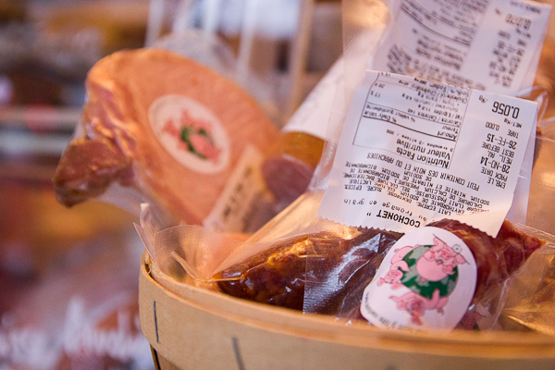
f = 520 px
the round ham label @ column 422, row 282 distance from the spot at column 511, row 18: 0.149 m
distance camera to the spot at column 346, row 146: 0.207 m
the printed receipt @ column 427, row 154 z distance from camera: 0.200 m
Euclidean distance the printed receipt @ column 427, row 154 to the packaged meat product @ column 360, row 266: 0.050 m
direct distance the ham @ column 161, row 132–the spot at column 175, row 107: 0.021 m
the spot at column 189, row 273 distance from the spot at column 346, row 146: 0.078 m
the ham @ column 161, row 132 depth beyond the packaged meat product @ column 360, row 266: 0.106 m
